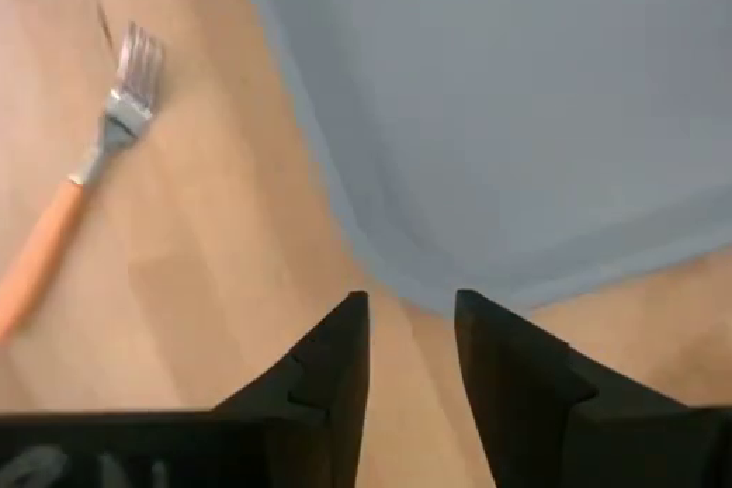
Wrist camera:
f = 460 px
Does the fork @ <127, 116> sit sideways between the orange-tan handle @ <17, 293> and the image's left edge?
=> no
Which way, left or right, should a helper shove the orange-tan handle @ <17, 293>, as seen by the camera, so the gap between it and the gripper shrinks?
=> right
